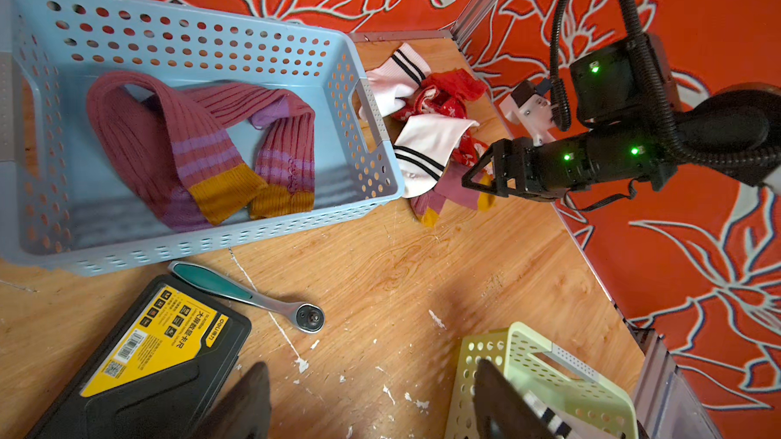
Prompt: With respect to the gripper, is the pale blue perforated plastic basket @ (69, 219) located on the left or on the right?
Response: Left.

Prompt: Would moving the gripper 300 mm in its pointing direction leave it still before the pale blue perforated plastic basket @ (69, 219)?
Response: No.

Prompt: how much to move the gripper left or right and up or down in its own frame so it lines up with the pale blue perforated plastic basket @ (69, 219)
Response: 242 mm left, 24 mm down.

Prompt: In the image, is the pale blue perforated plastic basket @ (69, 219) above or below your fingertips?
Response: Above.

